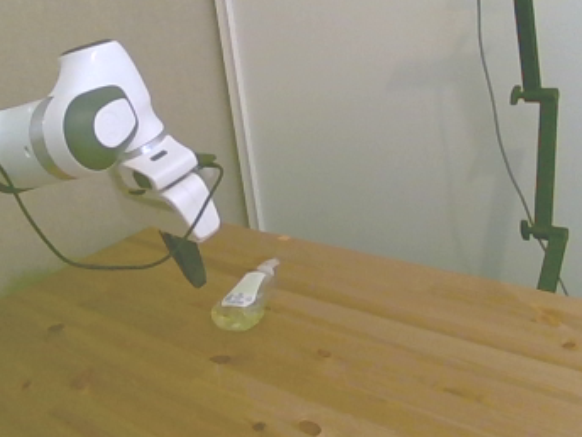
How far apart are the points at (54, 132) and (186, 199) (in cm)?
16.8
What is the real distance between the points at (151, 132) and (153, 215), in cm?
12.1
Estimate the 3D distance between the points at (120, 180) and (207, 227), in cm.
12.2
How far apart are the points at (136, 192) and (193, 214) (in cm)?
9.5
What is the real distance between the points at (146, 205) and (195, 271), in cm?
11.0
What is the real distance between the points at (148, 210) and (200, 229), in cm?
11.4
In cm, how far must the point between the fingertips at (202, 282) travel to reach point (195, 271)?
2.9
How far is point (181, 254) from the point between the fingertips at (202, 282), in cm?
5.6
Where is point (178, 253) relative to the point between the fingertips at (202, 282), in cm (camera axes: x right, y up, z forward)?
-2.9, 4.3, -2.3
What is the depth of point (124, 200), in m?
0.913
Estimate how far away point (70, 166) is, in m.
0.702
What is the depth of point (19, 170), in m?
0.724
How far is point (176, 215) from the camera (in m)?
0.798
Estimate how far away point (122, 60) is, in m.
0.777
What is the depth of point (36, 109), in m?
0.715
